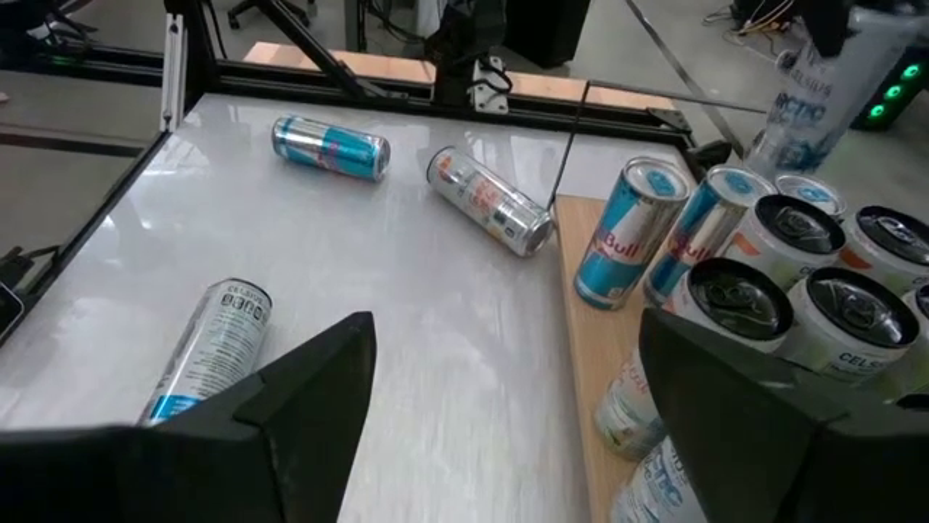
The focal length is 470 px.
A box must be placed so both the white can seen at (886,253) and the silver can seen at (511,217) are to its right in the image. Which one should it sit just beside, the silver can seen at (511,217) or the white can seen at (886,253)? the silver can
The white can seen at (886,253) is not as close as the silver can seen at (511,217) to which side edge of the photo, left or right? left
If a cord tied at the lens exactly reached the white can seen at (886,253), would it be too short for the silver can seen at (511,217)? yes
